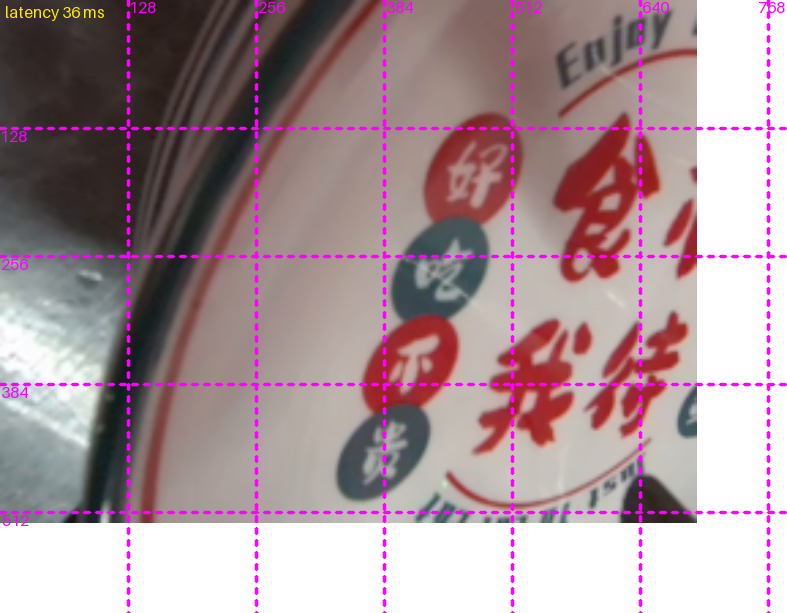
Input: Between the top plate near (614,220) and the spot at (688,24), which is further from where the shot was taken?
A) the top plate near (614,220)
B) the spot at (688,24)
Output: A
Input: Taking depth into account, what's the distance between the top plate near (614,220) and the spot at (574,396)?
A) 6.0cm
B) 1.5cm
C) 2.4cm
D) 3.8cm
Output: D
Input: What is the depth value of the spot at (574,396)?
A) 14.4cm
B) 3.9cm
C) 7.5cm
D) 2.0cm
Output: A
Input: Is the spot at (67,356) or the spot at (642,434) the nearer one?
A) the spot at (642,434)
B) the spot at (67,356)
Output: B
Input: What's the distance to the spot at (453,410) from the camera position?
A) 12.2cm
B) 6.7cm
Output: A
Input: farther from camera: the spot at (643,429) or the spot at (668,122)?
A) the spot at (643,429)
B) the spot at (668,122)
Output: A
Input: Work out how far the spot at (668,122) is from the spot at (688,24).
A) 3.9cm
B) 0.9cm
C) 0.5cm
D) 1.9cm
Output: D
